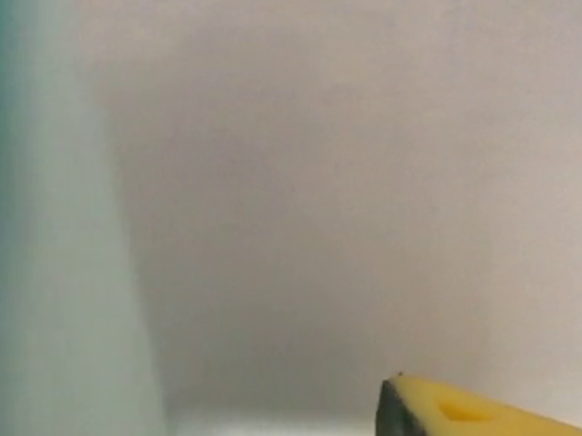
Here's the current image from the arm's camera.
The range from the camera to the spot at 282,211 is 105 mm.
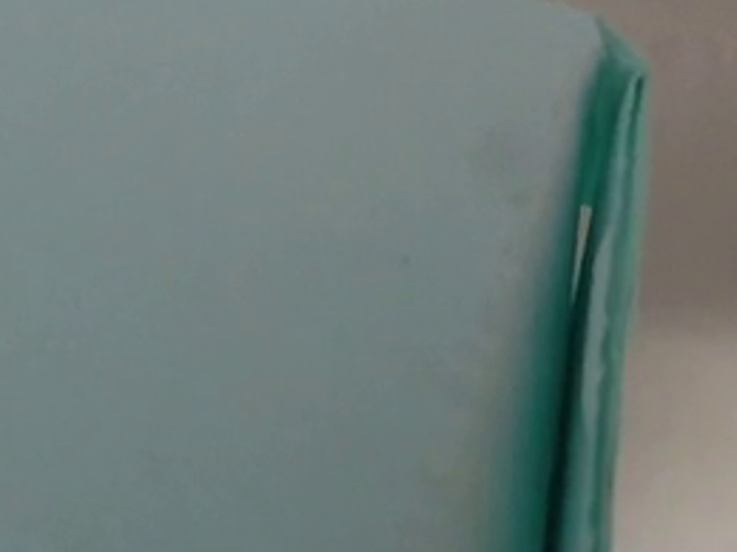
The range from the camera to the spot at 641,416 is 146 mm.
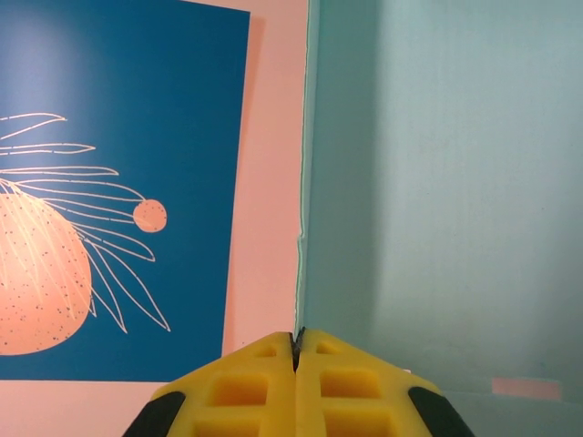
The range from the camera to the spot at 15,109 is 363 mm.
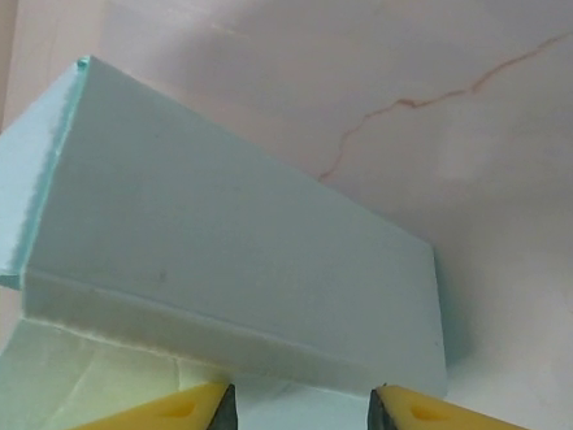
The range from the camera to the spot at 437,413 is 77 mm.
